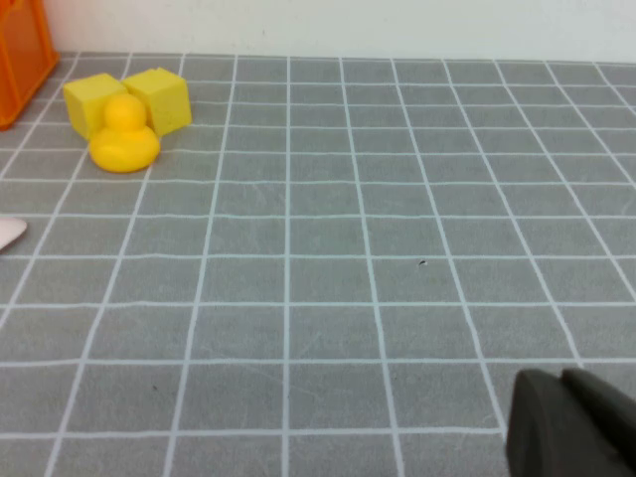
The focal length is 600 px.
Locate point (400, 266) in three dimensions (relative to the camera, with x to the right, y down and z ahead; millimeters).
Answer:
(51, 9, 362)

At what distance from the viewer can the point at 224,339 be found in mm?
311

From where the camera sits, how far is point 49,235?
0.362 metres

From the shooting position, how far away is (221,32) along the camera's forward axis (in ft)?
1.814

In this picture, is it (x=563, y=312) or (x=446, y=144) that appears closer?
(x=563, y=312)

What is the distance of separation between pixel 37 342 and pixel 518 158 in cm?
35.3

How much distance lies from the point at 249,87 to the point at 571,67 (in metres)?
0.317

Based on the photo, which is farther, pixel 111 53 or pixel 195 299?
pixel 111 53

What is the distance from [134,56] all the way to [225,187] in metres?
0.219

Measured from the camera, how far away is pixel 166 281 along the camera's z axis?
1.115 ft

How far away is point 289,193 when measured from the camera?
410 millimetres

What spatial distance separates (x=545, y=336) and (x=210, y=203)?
0.219m

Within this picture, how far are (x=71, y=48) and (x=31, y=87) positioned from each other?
8.8cm

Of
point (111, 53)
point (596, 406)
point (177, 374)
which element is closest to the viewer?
point (596, 406)

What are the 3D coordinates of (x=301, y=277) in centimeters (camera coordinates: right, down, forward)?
(-0.8, 1.5, 34.9)

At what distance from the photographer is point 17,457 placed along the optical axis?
0.840ft

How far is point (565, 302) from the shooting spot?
34.8 cm

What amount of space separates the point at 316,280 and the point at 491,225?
5.12 inches

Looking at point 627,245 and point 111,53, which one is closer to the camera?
point 627,245

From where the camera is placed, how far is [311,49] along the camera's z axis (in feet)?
1.874

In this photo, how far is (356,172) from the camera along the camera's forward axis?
17.11 inches

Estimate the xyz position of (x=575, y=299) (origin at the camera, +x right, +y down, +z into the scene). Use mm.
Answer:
(150, 28, 350)

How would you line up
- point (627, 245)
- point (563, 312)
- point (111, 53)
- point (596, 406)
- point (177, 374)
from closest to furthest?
1. point (596, 406)
2. point (177, 374)
3. point (563, 312)
4. point (627, 245)
5. point (111, 53)
